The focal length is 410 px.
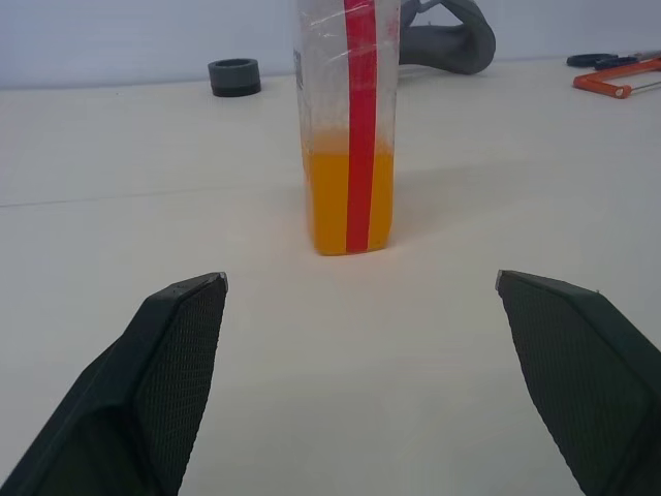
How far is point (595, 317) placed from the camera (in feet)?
0.231

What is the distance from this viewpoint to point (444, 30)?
1.724 feet

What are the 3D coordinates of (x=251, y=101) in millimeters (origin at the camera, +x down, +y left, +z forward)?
(-176, 92, 483)

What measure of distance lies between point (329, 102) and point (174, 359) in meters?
0.144

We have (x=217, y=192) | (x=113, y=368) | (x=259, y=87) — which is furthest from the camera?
(x=259, y=87)

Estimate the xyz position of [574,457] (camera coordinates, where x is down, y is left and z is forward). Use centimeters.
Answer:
(3.7, -4.4, 7.2)

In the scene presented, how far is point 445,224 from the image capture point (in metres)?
0.240

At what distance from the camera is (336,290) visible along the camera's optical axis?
19.5 centimetres

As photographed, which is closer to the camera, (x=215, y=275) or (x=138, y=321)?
(x=138, y=321)

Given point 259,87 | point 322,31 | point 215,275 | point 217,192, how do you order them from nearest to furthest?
point 215,275 < point 322,31 < point 217,192 < point 259,87

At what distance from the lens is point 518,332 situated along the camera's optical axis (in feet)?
0.305

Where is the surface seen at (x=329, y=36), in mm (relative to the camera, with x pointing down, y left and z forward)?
(-90, 0, 170)

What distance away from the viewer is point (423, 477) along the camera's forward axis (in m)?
0.116

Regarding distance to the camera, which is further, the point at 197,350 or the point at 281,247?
the point at 281,247

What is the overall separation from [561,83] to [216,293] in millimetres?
556

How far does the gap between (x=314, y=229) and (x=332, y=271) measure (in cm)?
2.5

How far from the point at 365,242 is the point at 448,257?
1.74 inches

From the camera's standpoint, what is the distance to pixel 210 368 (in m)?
0.090

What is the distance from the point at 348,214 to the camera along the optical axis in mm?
209

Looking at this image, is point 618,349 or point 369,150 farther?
point 369,150

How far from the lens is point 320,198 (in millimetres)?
205

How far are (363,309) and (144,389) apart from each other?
13.0 centimetres

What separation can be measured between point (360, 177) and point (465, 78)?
16.37 inches
